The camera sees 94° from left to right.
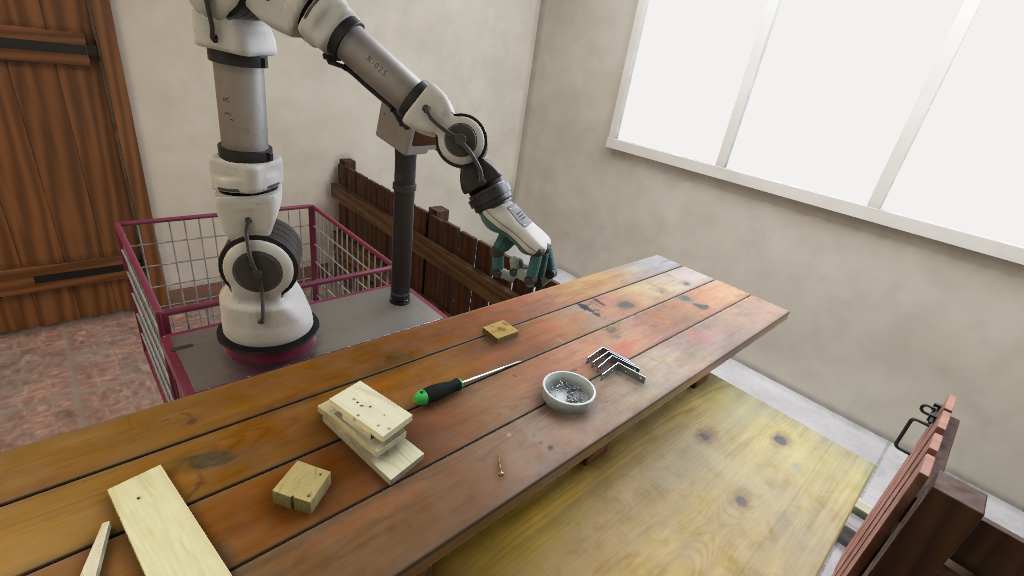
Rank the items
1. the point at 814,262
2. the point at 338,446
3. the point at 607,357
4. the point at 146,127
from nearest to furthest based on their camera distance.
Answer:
the point at 338,446
the point at 607,357
the point at 146,127
the point at 814,262

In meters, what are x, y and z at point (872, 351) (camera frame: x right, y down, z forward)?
(1.726, 0.304, 2.294)

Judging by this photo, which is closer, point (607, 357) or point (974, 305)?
point (607, 357)

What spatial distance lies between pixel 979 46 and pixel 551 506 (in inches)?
94.09

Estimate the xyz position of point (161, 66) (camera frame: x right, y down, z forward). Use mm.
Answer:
(-1531, -967, 2092)

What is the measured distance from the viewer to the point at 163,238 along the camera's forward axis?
236.3cm

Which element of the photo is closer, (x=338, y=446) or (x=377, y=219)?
(x=338, y=446)

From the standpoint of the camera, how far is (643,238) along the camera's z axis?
3.086 m

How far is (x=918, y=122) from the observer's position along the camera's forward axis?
1.977 m

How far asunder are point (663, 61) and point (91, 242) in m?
3.052

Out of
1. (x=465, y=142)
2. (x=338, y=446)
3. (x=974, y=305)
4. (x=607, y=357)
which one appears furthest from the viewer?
(x=974, y=305)

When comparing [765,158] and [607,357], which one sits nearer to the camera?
[607,357]

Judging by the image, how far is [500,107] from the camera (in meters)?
3.434

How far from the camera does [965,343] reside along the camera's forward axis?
6.698 feet

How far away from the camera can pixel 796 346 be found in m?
2.541

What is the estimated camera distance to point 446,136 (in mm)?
652

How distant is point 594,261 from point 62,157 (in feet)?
9.421

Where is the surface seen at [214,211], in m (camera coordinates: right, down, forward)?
(-1.532, -0.394, 2.467)

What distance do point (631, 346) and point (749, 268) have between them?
190.1 centimetres

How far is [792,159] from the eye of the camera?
7.774 ft

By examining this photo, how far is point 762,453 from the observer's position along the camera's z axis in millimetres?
957

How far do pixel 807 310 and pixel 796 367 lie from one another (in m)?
0.324

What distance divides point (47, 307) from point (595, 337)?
8.411ft
